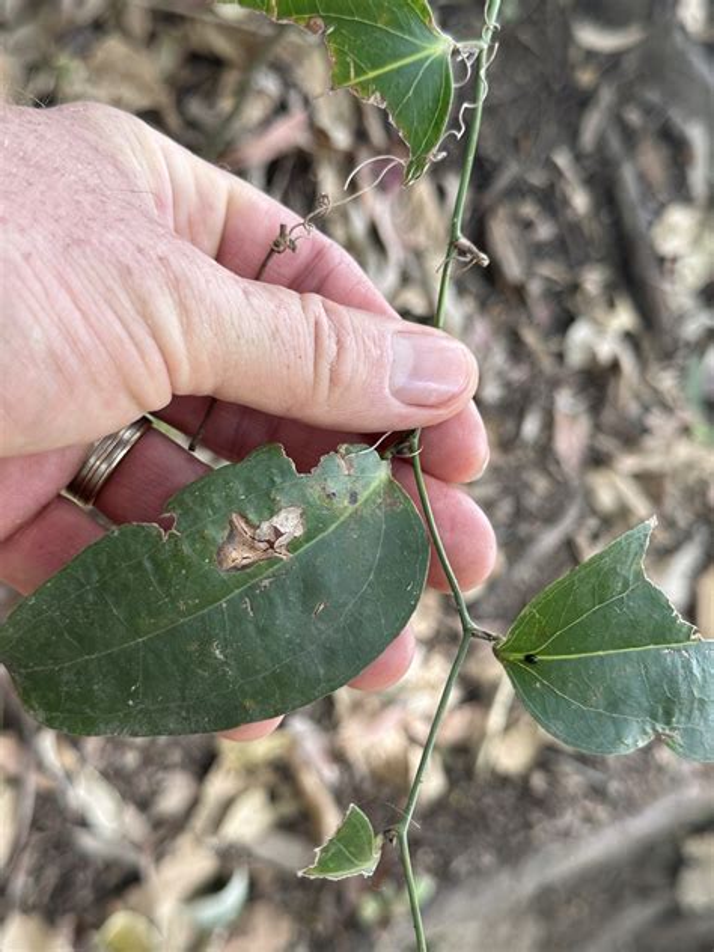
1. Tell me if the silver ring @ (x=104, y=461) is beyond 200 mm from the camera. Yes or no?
yes
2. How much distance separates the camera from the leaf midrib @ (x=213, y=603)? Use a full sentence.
The distance between the lens and the leaf midrib @ (x=213, y=603) is 21.8 cm.
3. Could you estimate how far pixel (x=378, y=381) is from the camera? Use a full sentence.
Pixel (x=378, y=381) sits 23.5 cm from the camera.
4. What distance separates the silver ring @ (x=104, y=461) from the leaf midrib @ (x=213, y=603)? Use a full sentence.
A straight line from the silver ring @ (x=104, y=461) to the leaf midrib @ (x=213, y=603) would be 5.6 cm long.
